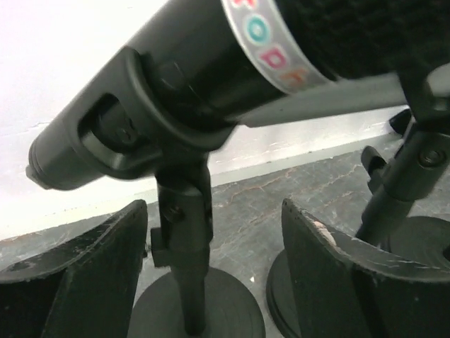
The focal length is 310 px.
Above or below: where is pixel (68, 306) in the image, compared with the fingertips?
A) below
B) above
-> A
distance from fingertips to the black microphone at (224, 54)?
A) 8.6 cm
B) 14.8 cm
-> A
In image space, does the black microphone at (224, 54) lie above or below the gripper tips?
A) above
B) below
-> A
